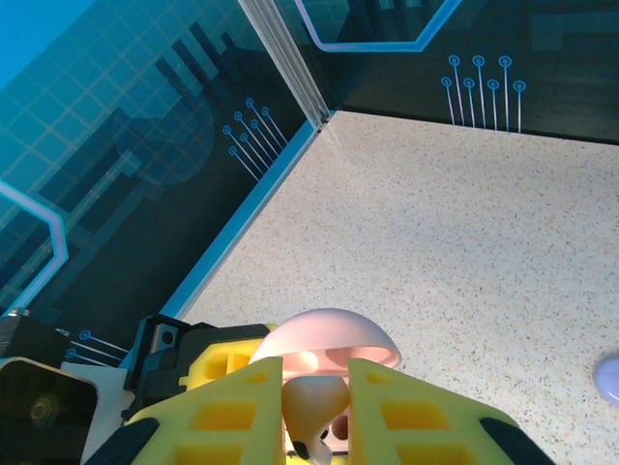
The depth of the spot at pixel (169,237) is 72 cm.
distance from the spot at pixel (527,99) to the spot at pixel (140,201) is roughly 63 cm
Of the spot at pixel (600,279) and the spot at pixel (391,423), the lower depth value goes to the spot at pixel (391,423).
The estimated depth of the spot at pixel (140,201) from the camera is 65 cm.
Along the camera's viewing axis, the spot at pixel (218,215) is 78 cm out.
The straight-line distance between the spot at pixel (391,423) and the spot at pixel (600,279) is 49 cm.
